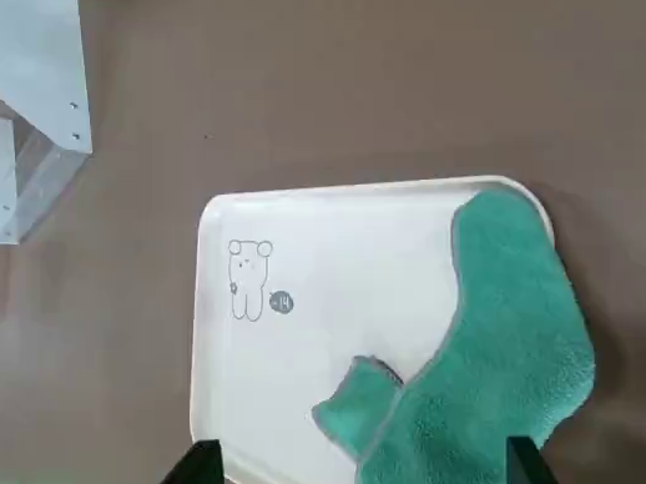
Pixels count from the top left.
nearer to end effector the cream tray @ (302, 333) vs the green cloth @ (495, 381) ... the green cloth
